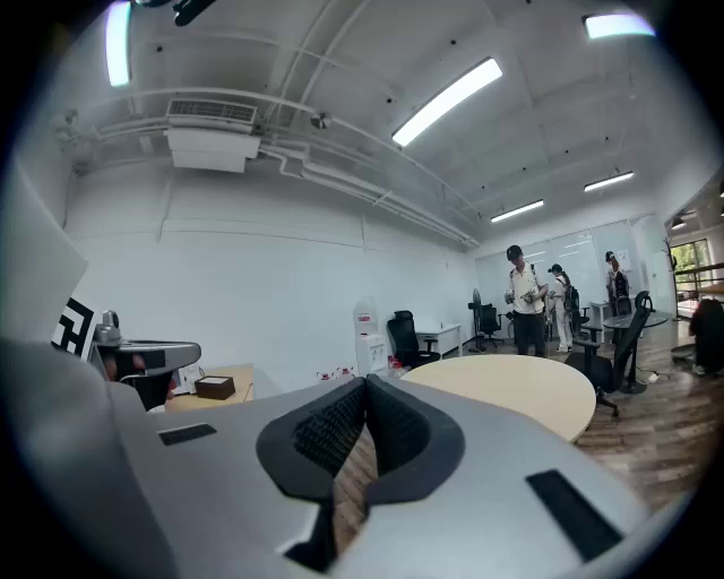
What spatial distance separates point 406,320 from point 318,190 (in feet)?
8.373

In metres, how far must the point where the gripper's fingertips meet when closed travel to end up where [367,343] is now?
2.081

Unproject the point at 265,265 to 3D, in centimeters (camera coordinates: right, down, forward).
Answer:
(-116.4, -28.8, 187.6)

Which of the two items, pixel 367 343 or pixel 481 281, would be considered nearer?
pixel 367 343

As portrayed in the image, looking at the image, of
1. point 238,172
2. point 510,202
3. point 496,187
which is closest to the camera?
point 238,172

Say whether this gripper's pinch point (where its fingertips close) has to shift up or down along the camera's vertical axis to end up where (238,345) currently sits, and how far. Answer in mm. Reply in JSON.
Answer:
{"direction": "down", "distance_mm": 543}

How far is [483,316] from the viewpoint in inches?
157.25

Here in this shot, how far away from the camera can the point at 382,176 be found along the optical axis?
9.595ft

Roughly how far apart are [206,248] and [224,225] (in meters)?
0.349

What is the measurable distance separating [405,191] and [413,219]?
704 mm

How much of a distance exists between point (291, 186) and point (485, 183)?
424.4 cm

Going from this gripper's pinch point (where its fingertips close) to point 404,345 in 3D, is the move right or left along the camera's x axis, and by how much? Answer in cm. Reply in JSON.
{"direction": "right", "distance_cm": 65.3}

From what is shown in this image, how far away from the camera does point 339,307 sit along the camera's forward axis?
2.314 meters

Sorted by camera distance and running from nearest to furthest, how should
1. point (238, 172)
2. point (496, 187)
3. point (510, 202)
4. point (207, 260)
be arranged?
point (207, 260), point (238, 172), point (496, 187), point (510, 202)

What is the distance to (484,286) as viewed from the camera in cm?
452.9

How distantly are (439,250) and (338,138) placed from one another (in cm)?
333.8

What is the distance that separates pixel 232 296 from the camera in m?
1.610

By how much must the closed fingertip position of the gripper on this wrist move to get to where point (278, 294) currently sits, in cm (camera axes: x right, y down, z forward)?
(-98.4, 0.8, 179.7)

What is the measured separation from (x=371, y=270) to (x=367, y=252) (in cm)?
31.1

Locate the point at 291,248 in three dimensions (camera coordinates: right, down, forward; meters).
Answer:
(-0.927, -0.531, 2.091)

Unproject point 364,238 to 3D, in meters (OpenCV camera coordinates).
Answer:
(0.025, -0.862, 2.817)

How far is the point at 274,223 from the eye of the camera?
2.020m

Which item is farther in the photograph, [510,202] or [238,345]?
[510,202]

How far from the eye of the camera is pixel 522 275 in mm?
1543

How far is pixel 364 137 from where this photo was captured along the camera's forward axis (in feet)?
7.518

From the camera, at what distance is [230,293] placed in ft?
5.252

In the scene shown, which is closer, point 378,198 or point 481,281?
point 378,198
